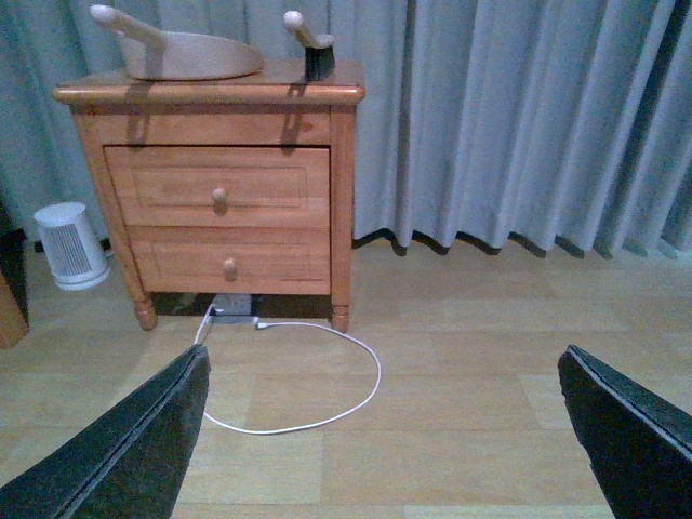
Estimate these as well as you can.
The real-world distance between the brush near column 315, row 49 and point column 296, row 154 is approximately 16.9 cm.
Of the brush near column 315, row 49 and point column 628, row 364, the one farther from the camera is point column 628, row 364.
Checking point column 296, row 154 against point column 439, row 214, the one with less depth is point column 296, row 154.
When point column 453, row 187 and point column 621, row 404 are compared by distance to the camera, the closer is point column 621, row 404.
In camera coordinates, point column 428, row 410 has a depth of 76.6 cm.
